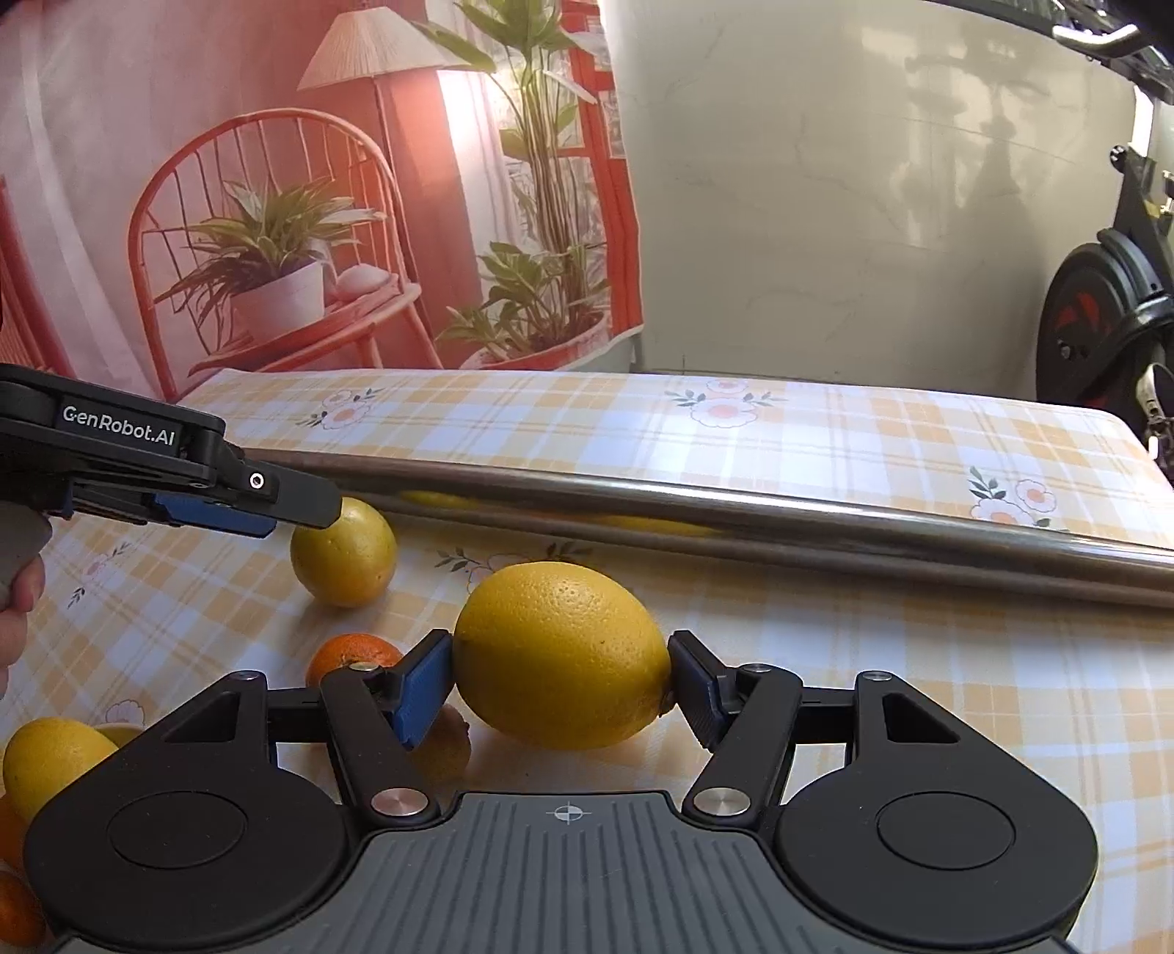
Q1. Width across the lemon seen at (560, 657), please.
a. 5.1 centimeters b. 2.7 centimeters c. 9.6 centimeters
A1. a.

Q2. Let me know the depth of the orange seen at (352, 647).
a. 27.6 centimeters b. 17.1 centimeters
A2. b.

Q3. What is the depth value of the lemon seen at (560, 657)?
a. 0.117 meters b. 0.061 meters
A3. a.

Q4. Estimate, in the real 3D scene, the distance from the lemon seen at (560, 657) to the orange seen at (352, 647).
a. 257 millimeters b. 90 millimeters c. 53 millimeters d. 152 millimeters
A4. b.

